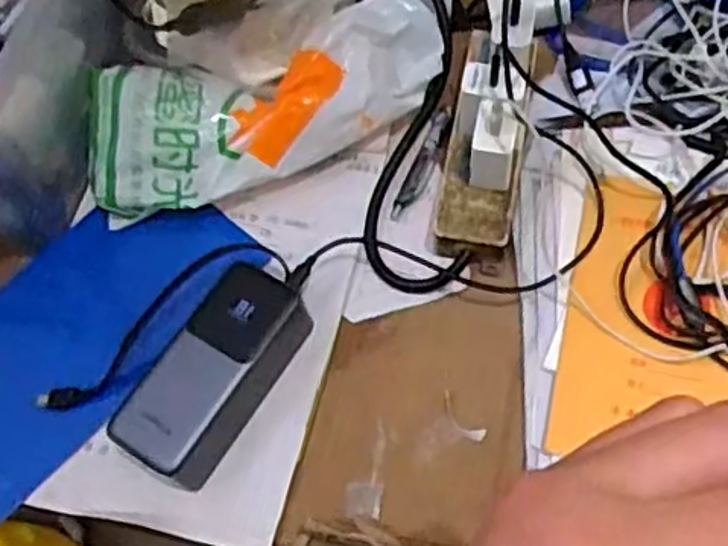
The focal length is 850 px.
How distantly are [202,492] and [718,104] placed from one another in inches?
16.76

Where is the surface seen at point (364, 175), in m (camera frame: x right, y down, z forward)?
(0.000, -0.069, 0.604)

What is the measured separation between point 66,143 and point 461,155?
0.269 meters

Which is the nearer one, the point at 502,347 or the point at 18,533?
the point at 502,347

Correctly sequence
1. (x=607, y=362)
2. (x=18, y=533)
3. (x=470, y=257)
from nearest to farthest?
(x=607, y=362) → (x=470, y=257) → (x=18, y=533)

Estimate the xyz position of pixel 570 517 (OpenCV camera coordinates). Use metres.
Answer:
(0.041, 0.048, 0.167)

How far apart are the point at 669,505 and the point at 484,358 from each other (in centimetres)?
36.5

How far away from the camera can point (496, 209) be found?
1.812 ft

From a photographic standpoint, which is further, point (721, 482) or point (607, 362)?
point (607, 362)

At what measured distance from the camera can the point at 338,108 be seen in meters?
0.575

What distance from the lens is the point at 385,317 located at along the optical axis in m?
0.566

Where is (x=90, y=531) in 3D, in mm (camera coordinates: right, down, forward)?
(-266, 252, 873)

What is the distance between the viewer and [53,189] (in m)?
0.592

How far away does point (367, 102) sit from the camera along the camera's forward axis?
583mm

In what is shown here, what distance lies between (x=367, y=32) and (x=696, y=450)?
18.06 inches

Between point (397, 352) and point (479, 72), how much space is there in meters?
0.188

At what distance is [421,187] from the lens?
1.951ft

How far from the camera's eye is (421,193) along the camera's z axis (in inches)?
23.32

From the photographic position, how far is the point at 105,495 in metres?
0.532

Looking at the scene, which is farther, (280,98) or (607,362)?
(280,98)

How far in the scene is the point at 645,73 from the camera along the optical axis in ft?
1.965

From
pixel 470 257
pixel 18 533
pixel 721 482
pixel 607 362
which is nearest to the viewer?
pixel 721 482

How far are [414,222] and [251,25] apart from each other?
0.180 m
